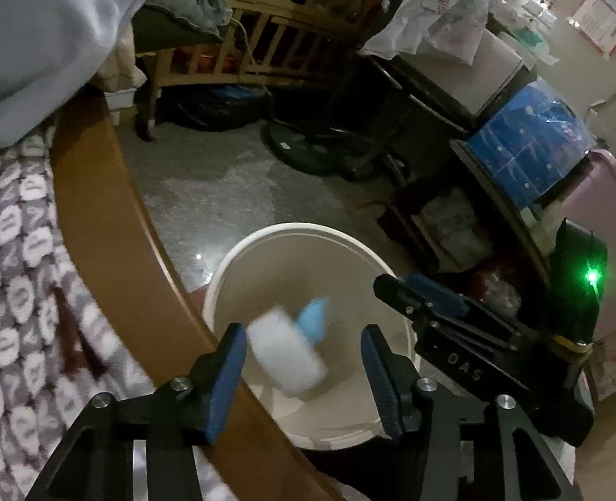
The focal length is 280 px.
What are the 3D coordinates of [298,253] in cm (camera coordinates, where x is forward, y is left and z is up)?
(37.9, 1.3, -0.5)

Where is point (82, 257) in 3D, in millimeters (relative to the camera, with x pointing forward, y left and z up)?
(140, 148, -2)

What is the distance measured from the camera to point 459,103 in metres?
0.784

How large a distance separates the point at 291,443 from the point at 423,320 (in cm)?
10.9

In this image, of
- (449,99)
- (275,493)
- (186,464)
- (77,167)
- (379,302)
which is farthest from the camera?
(449,99)

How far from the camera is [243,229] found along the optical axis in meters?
0.771

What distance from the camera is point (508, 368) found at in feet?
0.330

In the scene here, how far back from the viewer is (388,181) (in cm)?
126.3

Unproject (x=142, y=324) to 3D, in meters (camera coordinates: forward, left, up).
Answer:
(0.140, 0.097, -0.043)

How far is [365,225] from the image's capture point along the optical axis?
39.62 inches

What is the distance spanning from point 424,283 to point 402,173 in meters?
1.095

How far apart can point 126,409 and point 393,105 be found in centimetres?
113.2

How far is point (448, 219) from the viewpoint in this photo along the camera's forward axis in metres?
0.862

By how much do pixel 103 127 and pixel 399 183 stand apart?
1.178 m

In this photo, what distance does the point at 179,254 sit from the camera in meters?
0.648

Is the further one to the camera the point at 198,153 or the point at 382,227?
the point at 382,227

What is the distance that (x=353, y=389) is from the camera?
1.242 ft

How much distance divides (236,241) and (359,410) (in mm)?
552

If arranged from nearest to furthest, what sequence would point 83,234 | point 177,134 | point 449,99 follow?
point 83,234 → point 449,99 → point 177,134

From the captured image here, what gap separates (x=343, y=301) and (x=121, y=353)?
13.71 inches

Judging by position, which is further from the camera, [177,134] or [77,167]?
[177,134]

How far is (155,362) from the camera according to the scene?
0.131m

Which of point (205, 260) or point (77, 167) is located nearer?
point (77, 167)
